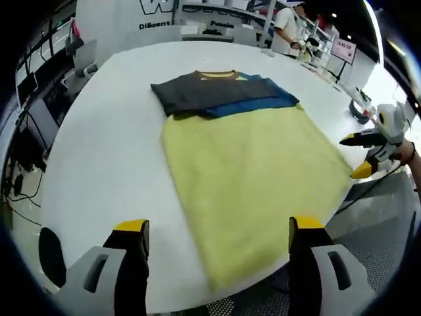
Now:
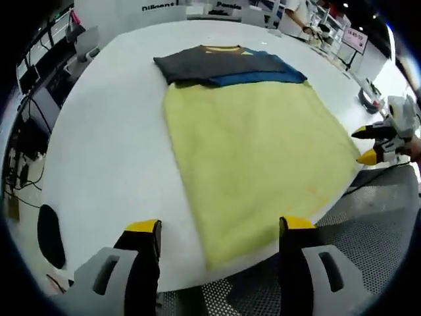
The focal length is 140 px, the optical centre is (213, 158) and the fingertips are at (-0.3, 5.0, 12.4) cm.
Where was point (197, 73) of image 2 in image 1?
[194, 104]
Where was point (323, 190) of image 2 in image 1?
[315, 209]
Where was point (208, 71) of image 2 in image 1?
[205, 101]
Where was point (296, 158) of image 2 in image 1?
[289, 183]
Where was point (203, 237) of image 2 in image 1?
[204, 256]
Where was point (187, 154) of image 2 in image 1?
[186, 183]
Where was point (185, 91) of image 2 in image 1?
[184, 123]
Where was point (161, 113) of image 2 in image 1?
[160, 145]
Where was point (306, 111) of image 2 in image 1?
[299, 134]
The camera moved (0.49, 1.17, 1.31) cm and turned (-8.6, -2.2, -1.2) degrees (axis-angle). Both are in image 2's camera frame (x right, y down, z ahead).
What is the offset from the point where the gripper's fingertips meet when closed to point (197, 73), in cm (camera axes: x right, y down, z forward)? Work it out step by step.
Same point in image 1: (194, 104)
Lens distortion: too large to triangulate
Estimated depth ≈ 21.3 cm
Right of the camera ≈ -2.9 cm
Down from the camera ≈ -14.9 cm
From the fingertips = (right, down, depth) − fingertips = (-2.9, -14.9, 21.3) − (-0.3, 5.0, 12.4) = (-2.6, -19.9, 8.9) cm
Between the fingers? no
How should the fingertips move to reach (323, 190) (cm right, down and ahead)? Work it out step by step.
Same point in image 1: (315, 209)
Lens distortion: too large to triangulate
Estimated depth ≈ 15.0 cm
Right of the camera ≈ 15.7 cm
Down from the camera ≈ 4.6 cm
From the fingertips = (right, down, depth) − fingertips = (15.7, 4.6, 15.0) − (-0.3, 5.0, 12.4) = (16.0, -0.4, 2.6) cm
Between the fingers? no
